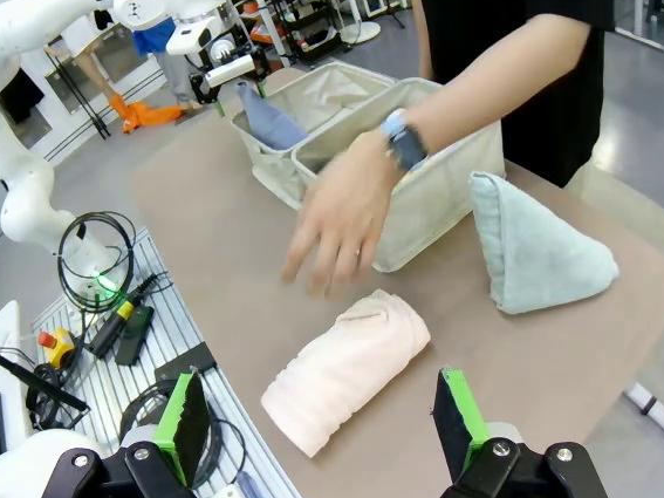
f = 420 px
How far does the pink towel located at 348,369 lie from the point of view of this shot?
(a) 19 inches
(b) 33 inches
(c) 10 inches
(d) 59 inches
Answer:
a
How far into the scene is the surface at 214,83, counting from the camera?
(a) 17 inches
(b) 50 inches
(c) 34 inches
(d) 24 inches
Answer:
d
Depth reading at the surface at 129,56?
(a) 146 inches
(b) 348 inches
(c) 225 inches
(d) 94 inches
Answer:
a
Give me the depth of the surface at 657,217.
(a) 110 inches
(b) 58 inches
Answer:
b
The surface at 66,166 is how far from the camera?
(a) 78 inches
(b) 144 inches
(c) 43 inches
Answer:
b
